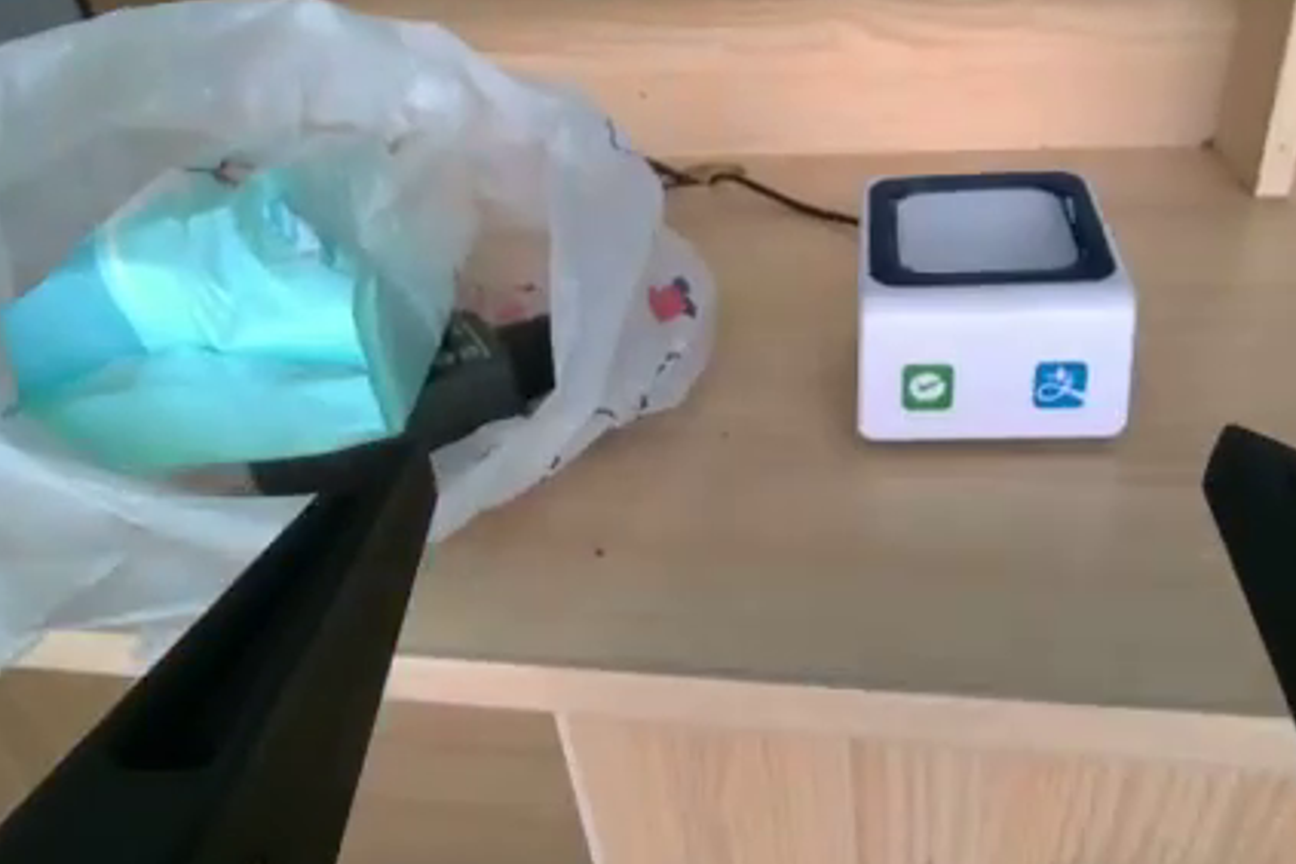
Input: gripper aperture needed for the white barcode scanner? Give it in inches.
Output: 3.6 in
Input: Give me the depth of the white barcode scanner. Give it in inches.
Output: 13.9 in
